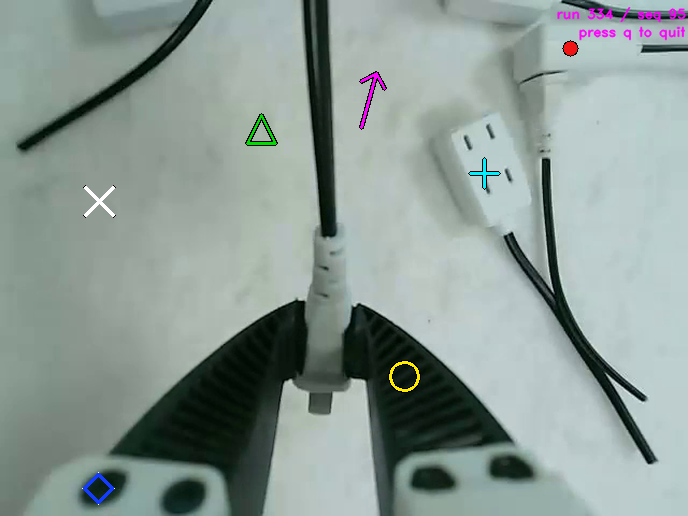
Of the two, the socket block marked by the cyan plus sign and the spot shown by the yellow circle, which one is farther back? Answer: Farther: the socket block marked by the cyan plus sign
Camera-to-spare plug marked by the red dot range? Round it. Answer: Approximately 22 centimetres.
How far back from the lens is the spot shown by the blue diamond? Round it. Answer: Around 7 centimetres.
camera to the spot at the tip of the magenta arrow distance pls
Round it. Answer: Roughly 24 centimetres.
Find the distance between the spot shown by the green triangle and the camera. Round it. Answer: 23 centimetres.
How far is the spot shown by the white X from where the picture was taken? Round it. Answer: It's 23 centimetres away.
